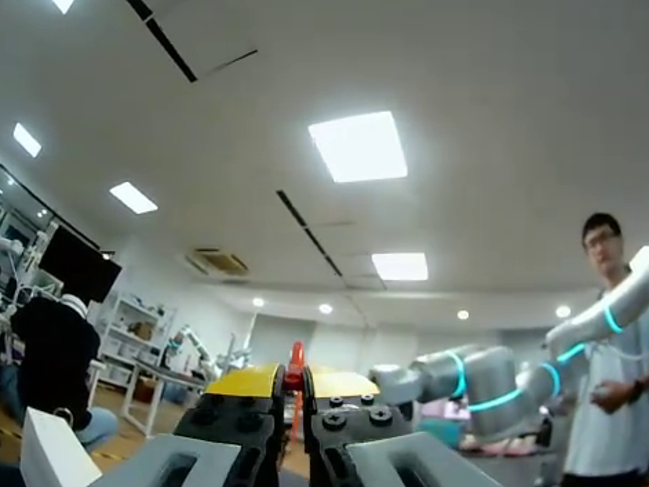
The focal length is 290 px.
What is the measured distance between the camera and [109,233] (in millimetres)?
4435

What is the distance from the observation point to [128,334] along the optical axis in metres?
3.530

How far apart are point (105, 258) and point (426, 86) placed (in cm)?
246.1

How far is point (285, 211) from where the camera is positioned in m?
2.925

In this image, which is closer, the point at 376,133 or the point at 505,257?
the point at 376,133

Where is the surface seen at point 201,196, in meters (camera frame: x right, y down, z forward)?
(-1.316, -0.507, 2.926)

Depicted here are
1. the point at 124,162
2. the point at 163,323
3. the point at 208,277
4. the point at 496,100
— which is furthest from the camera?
the point at 208,277

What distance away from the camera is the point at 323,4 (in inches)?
45.29

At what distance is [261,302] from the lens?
5.415 m

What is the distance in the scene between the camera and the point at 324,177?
2384mm

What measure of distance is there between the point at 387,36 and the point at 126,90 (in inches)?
79.28

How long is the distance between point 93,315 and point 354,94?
4854 mm

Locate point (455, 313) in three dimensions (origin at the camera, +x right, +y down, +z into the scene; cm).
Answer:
(213.8, 113.4, 431.6)

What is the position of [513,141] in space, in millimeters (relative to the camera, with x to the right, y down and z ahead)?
(1350, -702, 1657)

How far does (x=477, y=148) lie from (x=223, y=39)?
1833mm

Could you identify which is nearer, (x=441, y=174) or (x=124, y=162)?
(x=441, y=174)

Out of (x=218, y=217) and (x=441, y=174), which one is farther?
(x=218, y=217)

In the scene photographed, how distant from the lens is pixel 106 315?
3503mm

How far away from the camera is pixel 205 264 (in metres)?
4.622

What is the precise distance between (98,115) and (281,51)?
1.971m

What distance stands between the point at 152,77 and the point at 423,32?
73.61 inches

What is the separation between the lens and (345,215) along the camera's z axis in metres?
2.809

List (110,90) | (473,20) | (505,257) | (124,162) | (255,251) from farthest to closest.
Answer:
(255,251)
(505,257)
(124,162)
(110,90)
(473,20)
